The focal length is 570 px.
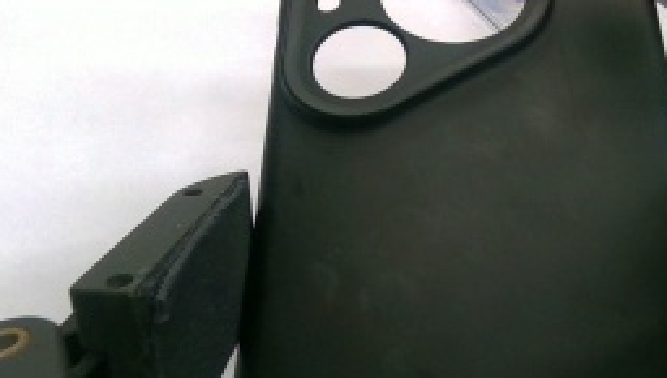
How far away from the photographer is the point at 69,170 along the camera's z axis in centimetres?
18.4

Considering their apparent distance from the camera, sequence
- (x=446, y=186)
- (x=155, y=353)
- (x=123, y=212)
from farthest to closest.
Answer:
(x=123, y=212), (x=446, y=186), (x=155, y=353)

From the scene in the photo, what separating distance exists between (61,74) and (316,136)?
0.495 ft

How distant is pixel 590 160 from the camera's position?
0.08 meters

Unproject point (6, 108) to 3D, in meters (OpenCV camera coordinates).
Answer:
(-0.101, -0.025, 0.195)

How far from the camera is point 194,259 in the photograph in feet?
0.24

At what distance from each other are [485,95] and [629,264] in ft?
0.12

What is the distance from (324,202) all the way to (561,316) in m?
0.04

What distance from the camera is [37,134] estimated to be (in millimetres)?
190

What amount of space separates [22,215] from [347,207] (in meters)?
0.12

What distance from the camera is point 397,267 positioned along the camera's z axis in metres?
0.08

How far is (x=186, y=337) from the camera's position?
71mm

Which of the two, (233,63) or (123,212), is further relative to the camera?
(233,63)

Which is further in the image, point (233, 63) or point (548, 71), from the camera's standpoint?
point (233, 63)

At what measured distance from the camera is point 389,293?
0.08 m

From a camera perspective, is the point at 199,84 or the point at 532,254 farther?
the point at 199,84

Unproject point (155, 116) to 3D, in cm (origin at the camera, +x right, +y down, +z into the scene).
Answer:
(-6.1, -2.5, 20.8)

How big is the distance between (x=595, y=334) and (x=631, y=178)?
2.5 cm

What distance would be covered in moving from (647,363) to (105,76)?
7.82 inches

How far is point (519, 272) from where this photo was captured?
79 mm

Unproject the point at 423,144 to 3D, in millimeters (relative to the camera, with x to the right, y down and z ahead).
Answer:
(15, -7, 90)

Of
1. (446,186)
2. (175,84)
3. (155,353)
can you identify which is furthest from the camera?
(175,84)

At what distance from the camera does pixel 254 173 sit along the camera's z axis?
20.1cm
